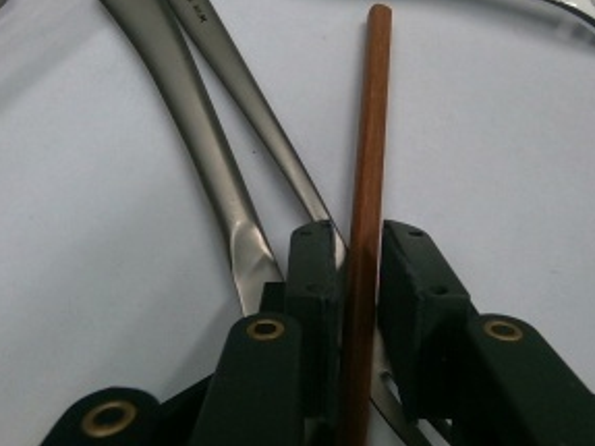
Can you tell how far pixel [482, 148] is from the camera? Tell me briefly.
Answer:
From the lens, pixel [482, 148] is about 5 in away.
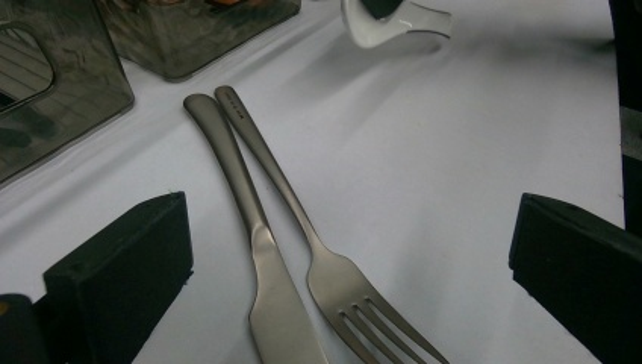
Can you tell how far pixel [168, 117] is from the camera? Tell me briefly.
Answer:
From the lens, pixel [168, 117] is about 8 in away.
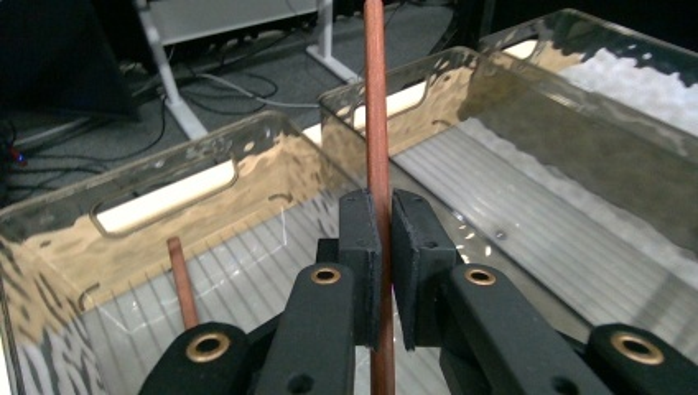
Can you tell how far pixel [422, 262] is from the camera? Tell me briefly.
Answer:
From the lens, pixel [422, 262] is about 3 in away.
